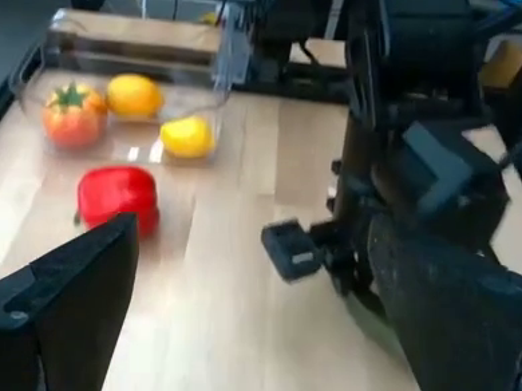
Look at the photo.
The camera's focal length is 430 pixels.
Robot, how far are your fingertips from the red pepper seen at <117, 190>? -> 344 millimetres.
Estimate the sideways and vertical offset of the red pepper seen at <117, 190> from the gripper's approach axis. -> Left 113 millimetres; down 125 millimetres.
